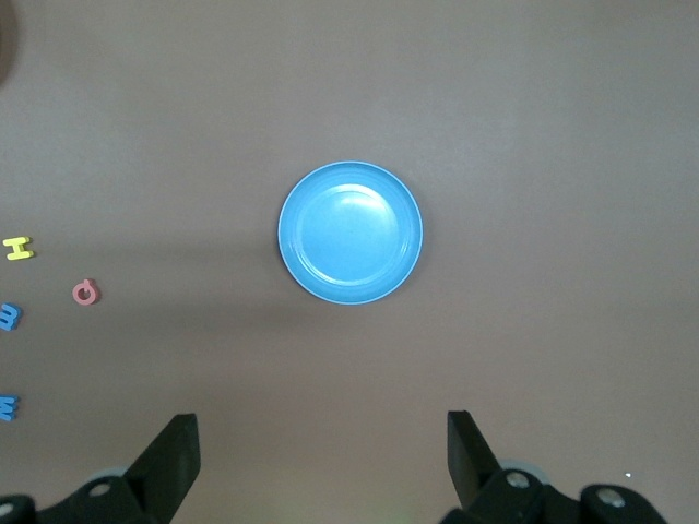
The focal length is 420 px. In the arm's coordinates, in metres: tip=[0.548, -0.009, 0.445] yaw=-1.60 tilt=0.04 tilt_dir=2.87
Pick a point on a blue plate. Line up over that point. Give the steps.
Blue plate: pixel (350, 231)
Where the gripper would land: (344, 256)
Error right in the picture ≈ 0.009 m
Error up in the picture ≈ 0.035 m
Picture right, in the arm's axes = (cos(yaw), sin(yaw)) = (cos(-1.60), sin(-1.60)) = (-0.029, -1.000)
Picture up, in the arm's axes = (-sin(yaw), cos(yaw)) = (1.000, -0.029)
Move = error right × picture right + error up × picture up = 0.009 × (-0.029, -1.000) + 0.035 × (1.000, -0.029) = (0.035, -0.010) m
Goal = tip + move = (0.548, -0.009) + (0.035, -0.010) = (0.583, -0.019) m
Distance to move = √(0.035² + (-0.010)²) = 0.036 m
Lined up before the move (within 0.02 m)? 0.036 ≥ 0.02, so no
